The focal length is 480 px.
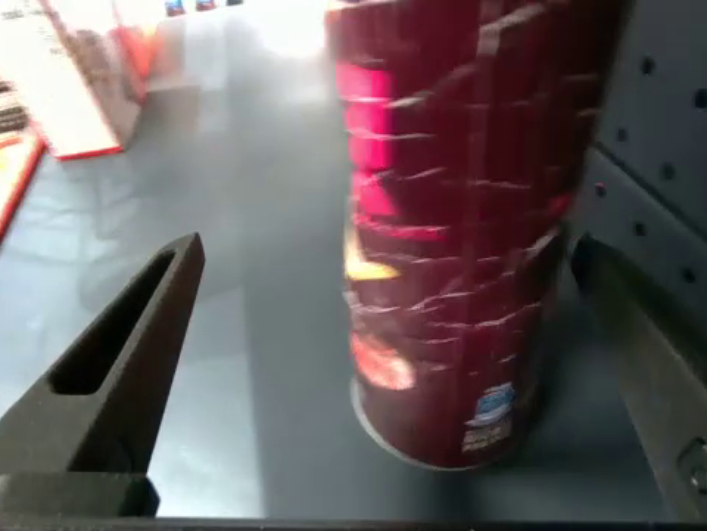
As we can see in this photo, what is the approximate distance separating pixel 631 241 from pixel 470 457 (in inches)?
4.40

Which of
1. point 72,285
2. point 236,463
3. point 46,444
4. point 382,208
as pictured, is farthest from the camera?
point 72,285

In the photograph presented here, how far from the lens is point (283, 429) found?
189 millimetres

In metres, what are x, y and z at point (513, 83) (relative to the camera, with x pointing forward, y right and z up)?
(0.074, 0.025, 0.028)

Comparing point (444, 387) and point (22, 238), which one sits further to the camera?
point (22, 238)

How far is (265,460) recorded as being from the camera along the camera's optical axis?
0.181 meters

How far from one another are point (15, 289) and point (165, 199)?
0.307 feet

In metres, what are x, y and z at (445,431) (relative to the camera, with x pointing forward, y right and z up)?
(0.143, 0.028, -0.050)

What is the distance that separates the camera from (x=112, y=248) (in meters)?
0.274

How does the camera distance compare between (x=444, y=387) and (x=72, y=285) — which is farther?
(x=72, y=285)

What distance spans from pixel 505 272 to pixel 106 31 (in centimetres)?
36.3

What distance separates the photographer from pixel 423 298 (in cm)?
10.9

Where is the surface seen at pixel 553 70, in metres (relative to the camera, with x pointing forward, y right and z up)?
(0.073, 0.031, 0.030)

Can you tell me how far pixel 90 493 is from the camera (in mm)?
61

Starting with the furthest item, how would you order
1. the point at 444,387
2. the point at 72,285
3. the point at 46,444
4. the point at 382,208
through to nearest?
the point at 72,285, the point at 444,387, the point at 382,208, the point at 46,444

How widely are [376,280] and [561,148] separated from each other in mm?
48

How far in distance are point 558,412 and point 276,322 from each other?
0.410ft

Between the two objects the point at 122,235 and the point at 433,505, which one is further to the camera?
the point at 122,235

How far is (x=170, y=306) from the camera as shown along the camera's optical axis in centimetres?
10.2

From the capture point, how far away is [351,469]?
17.5cm

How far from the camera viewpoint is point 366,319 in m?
0.125

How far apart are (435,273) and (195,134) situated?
0.298m

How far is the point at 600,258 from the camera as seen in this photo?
0.362 feet
